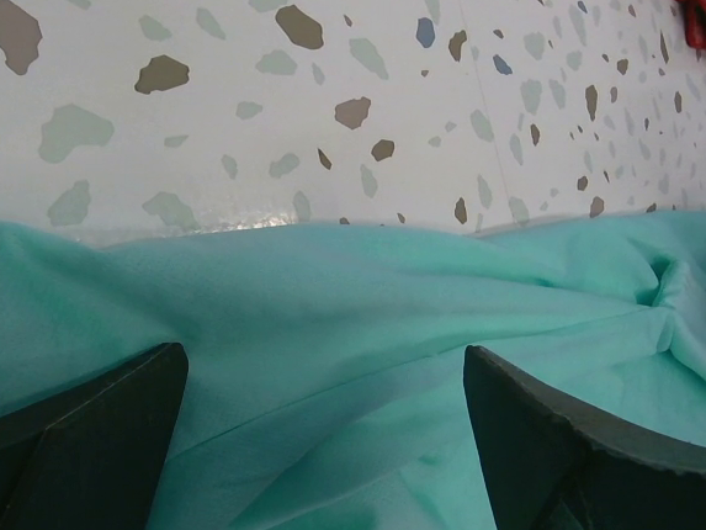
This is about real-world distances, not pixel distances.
> How distant is the point at (231, 478) from the point at (85, 492)? Roughly is fine. Don't use digits.
seven centimetres
> What is the depth value of the point at (340, 59)? Roughly is fine. Don't use digits.
twenty centimetres
> Depth of the point at (255, 21) from the viewer? Roughly is fine. Don't use digits.
eighteen centimetres
> Estimate how far the point at (255, 21) lies from the point at (340, 59) in the physical scene. Roughly is fine. Don't use digits.
four centimetres
> Does the camera see the point at (546, 75) at a greater distance than the point at (231, 478)?
yep
> Is the point at (14, 189) farther from the camera than the point at (256, 179), or is it the other way around?
the point at (256, 179)
> what is distance between the point at (546, 75) and the point at (256, 179)
Roughly is fine. Don't use digits.
twenty-one centimetres
